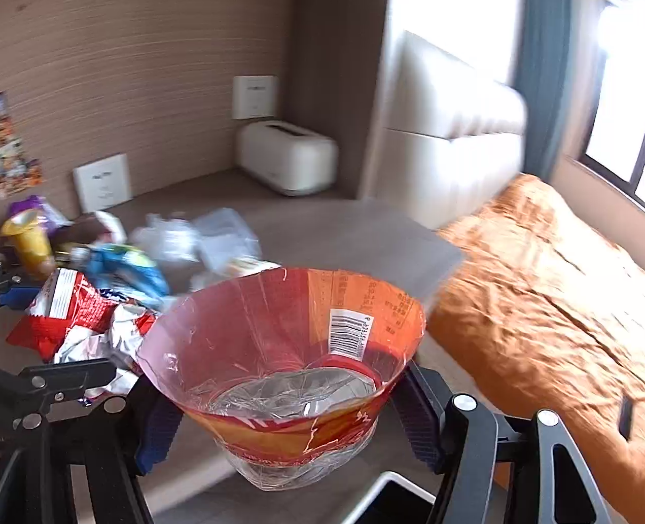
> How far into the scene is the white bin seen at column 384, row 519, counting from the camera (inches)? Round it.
26 inches
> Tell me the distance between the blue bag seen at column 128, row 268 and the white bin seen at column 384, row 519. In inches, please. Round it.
37 inches
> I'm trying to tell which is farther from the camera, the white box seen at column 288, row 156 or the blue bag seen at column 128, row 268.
the white box
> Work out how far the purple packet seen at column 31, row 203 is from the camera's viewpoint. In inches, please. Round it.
11 inches
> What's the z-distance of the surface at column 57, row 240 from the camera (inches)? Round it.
13 inches
